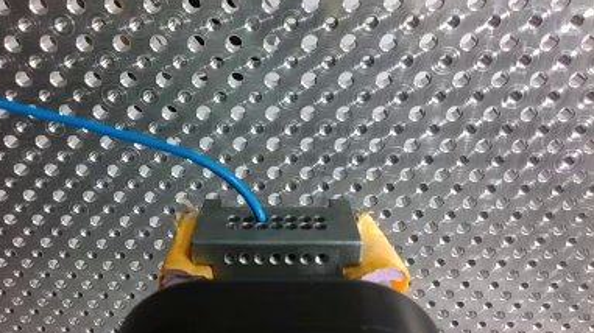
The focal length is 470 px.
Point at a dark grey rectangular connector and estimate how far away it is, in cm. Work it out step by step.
Location: (301, 245)
Endpoints: (194, 239), (359, 239)
Apparent size = 359 − 194 = 165 px
Physical size ≈ 4.3 cm
Distance from the camera = focal length × physical size ÷ apparent size = 470 × 4.3 ÷ 165 = 12.2 cm
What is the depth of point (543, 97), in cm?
25.4
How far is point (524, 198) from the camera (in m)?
0.29
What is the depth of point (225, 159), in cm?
28.8
